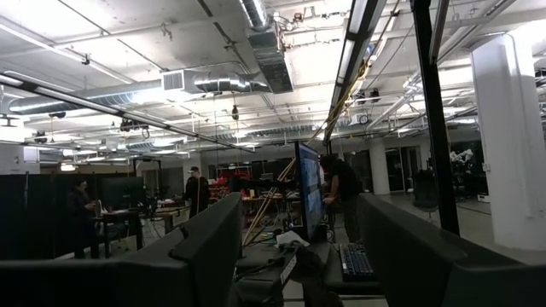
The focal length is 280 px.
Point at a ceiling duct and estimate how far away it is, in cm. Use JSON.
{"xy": [264, 35], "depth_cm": 263.7}
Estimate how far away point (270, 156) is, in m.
5.554
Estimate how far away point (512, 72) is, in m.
3.403
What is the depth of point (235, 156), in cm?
550.6
